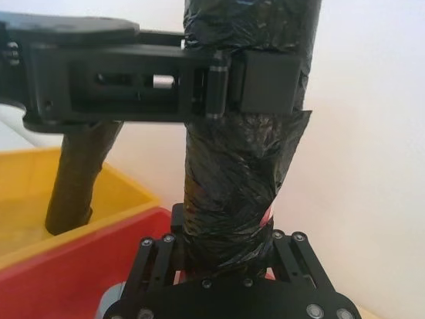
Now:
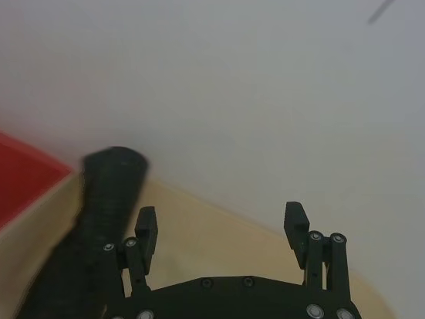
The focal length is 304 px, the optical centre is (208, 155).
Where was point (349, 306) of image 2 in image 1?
on the gripper
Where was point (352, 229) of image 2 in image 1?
out of view
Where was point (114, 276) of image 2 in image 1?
on the gripper
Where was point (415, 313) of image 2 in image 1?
out of view
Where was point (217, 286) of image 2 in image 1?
on the gripper
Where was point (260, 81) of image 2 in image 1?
out of view
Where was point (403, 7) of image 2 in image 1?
out of view
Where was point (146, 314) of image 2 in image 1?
on the gripper
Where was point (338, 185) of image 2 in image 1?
out of view
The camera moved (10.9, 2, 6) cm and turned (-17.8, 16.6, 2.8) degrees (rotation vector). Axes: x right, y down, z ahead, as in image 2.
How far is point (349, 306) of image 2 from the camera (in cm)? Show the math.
Same point in image 1: it moves with the camera, so can't triangulate
Depth ≈ 10.5 cm
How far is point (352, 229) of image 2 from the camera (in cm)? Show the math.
Same point in image 1: out of view, so can't triangulate
Depth ≈ 29.8 cm
